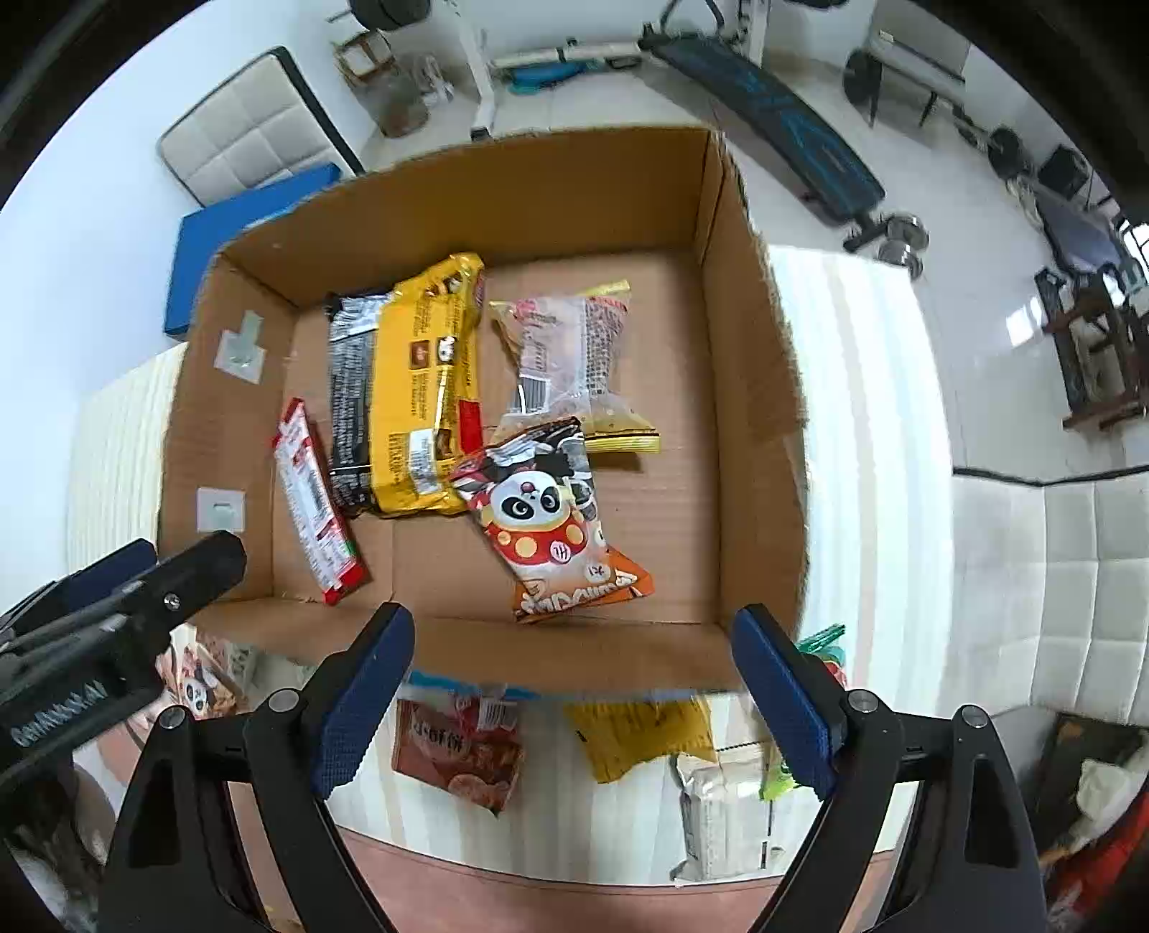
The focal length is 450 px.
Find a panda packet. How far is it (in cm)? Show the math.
Location: (528, 490)
Endpoints: (509, 438), (586, 605)
Apparent size = √((586 - 509)² + (605 - 438)²) = 184 px
True size ≈ 9.5 cm
Distance = focal length · true size / apparent size = 450 · 9.5 / 184 = 23.2 cm
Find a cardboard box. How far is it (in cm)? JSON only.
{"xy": [560, 212], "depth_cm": 23.2}
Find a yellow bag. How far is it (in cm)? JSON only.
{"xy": [424, 377], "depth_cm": 24.3}
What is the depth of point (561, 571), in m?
0.22
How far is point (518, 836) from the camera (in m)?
0.24
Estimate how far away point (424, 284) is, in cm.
26.1
